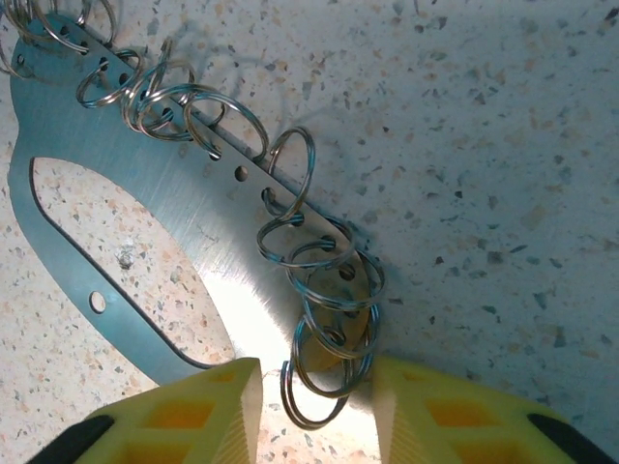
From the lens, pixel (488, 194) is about 82 millimeters away.
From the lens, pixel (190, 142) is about 110 millimeters away.
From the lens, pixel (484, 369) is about 86 millimeters away.
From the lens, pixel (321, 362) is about 99 millimeters away.
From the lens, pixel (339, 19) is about 90 millimeters away.
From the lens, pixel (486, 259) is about 83 millimeters away.
